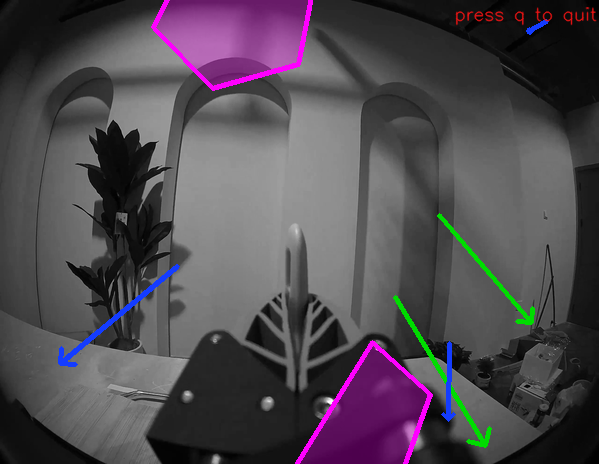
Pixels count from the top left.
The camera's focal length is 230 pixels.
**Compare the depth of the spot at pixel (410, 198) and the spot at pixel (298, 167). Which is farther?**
The spot at pixel (410, 198)

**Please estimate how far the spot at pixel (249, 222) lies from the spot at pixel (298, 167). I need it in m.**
0.53 m

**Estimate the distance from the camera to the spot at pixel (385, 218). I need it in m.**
1.78 m

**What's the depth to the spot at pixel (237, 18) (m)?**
1.47 m

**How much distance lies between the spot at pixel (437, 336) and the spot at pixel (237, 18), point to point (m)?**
2.95 m

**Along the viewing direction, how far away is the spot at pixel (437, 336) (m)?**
1.69 m

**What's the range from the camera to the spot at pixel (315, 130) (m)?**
1.53 m

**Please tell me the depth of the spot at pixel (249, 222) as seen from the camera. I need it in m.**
1.65 m

